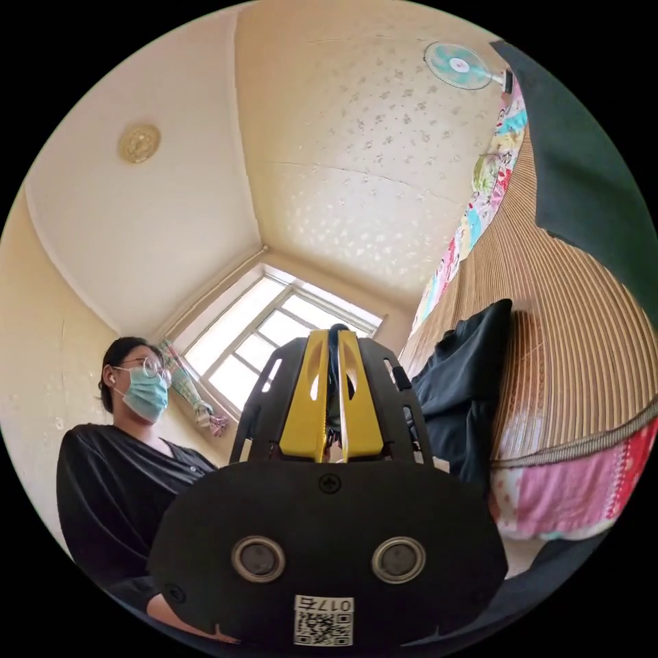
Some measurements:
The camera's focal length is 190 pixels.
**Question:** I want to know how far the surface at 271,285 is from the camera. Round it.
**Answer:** 2.9 metres.

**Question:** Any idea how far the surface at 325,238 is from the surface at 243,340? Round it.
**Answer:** 1.7 metres.

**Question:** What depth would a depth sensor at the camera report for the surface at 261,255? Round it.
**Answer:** 2.8 metres.

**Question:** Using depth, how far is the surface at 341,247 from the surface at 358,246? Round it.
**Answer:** 0.2 metres.

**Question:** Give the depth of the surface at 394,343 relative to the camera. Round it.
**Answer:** 2.0 metres.

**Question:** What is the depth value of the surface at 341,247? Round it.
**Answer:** 2.1 metres.

